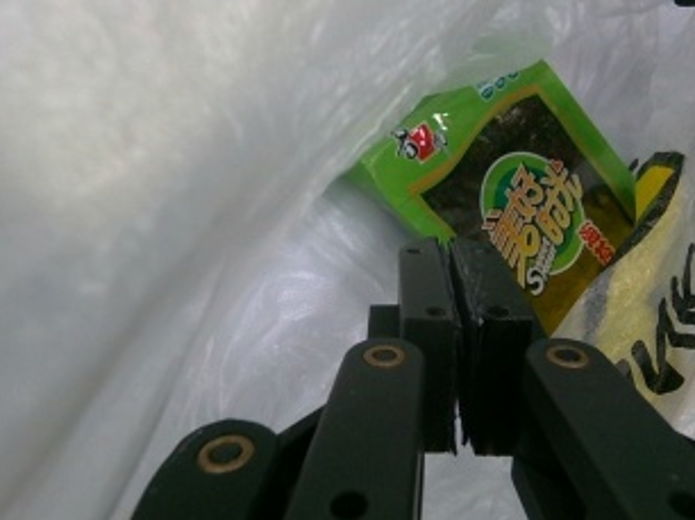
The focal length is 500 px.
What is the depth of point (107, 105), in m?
0.166
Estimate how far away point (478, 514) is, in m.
0.176
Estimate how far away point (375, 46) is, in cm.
21.2
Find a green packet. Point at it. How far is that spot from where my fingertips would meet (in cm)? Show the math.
Where the fingertips would meet: at (439, 281), depth ≈ 11.2 cm
Green packet: at (496, 169), depth ≈ 19.8 cm
Ahead = object depth − fingertip depth = 19.8 − 11.2 = 8.6 cm
Right of the fingertips ≈ 3.1 cm
Down from the fingertips ≈ -4.4 cm
Straight-line distance = √(ahead² + right² + down²) = √(8.6² + 3.1² + (-4.4)²) = 10.1 cm
